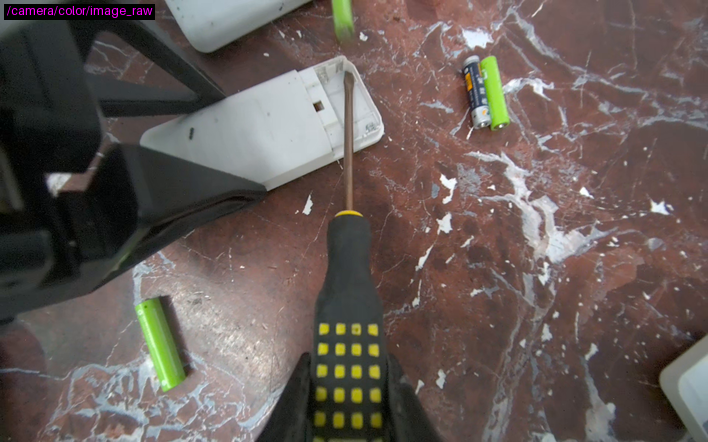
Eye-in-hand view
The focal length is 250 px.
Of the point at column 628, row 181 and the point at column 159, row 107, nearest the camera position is the point at column 159, row 107.
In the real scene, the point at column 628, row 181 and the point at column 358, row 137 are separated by 17.9 cm, point to point.
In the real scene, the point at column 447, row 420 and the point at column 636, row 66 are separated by 25.5 cm, point to point.
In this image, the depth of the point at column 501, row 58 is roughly 17.0 cm.
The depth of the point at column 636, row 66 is 17.5 cm.
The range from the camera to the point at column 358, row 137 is 14.4 cm.
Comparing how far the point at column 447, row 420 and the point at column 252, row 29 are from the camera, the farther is the point at column 252, row 29.
